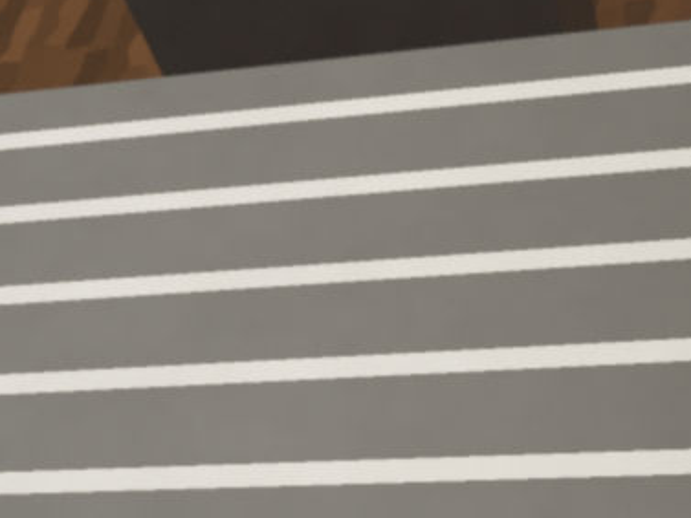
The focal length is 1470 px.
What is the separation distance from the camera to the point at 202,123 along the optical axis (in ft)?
2.27

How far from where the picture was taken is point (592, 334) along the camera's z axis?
0.55m

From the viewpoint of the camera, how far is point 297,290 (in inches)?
23.82

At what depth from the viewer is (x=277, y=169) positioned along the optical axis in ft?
2.15
